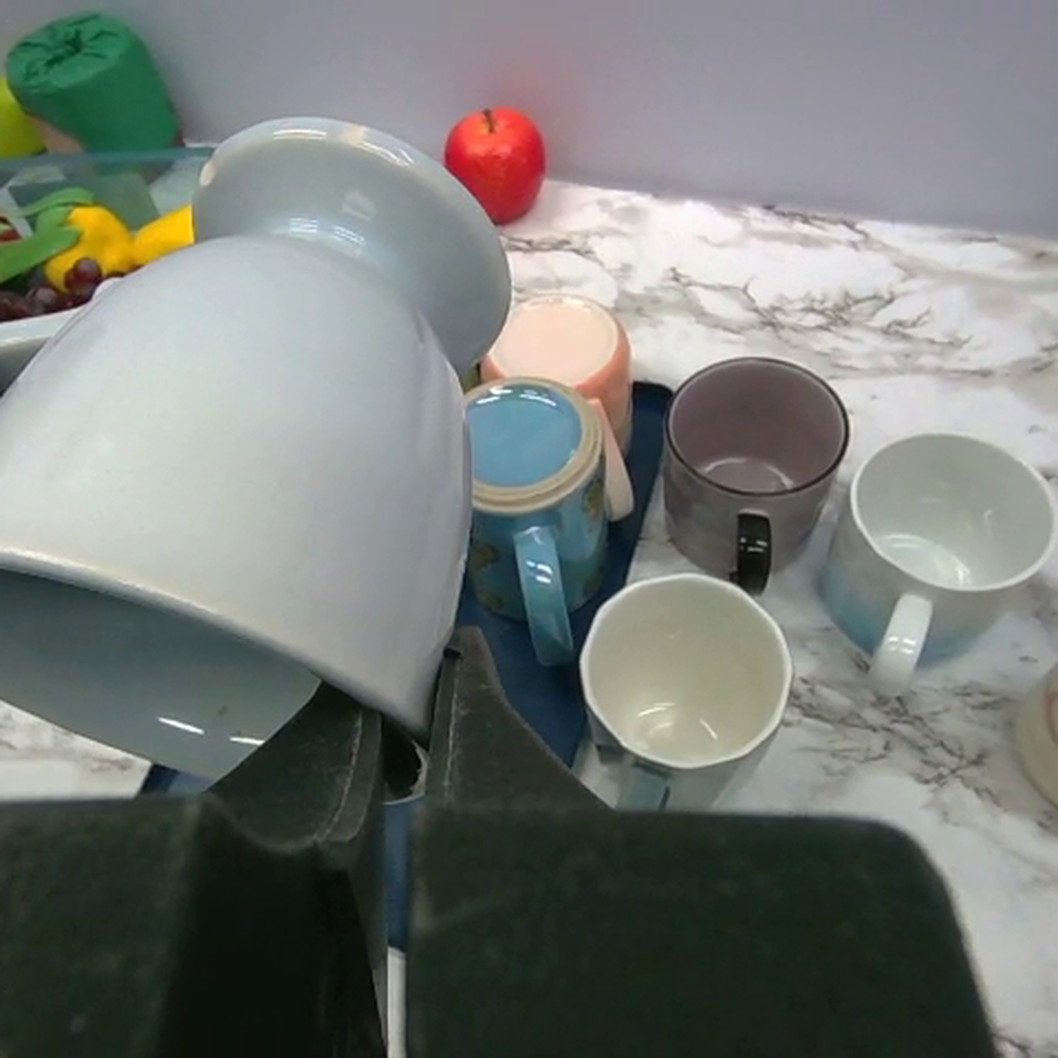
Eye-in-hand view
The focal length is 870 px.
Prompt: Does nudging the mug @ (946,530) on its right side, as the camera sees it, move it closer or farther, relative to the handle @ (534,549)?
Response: closer

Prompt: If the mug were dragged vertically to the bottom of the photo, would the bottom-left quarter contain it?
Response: no

